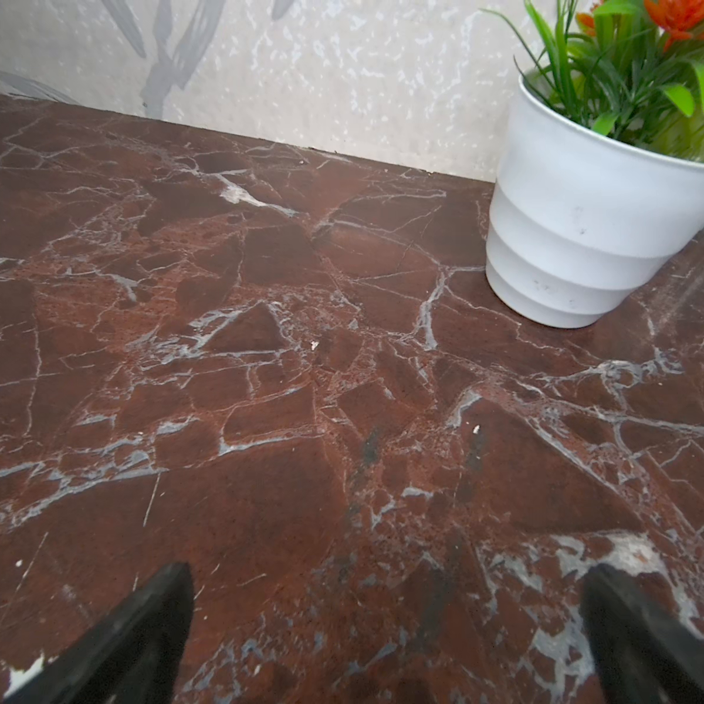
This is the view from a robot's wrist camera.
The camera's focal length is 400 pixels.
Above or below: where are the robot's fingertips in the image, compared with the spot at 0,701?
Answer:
above
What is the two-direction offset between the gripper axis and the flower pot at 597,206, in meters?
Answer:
right 0.110 m, then up 0.061 m
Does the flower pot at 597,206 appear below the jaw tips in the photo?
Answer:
no
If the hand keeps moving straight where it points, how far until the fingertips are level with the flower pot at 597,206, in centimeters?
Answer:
14.3 cm
